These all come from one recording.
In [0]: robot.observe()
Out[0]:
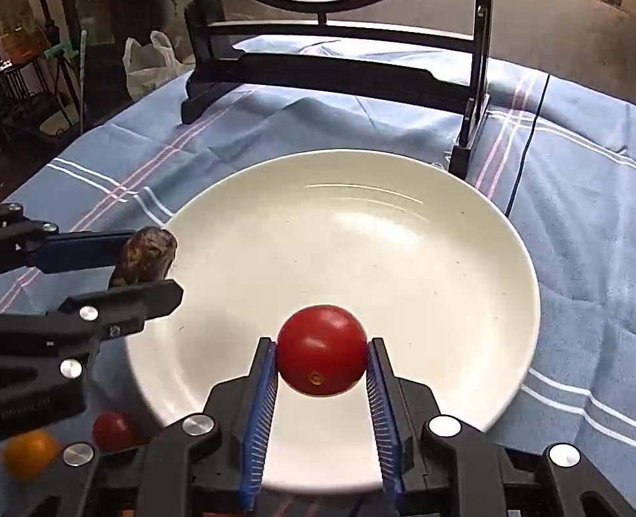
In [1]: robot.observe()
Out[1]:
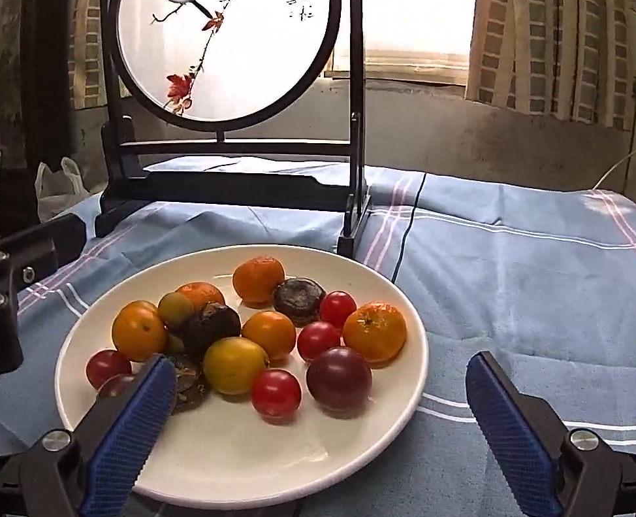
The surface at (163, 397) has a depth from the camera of 0.105 m.
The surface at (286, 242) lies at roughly 0.463 m from the camera.
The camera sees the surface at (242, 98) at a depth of 0.441 m.
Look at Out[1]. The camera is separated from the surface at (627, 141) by 0.824 m.
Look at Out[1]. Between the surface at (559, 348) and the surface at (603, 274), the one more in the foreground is the surface at (559, 348).
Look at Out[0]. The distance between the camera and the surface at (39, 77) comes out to 2.315 m.
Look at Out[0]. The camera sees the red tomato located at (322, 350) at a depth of 0.113 m.
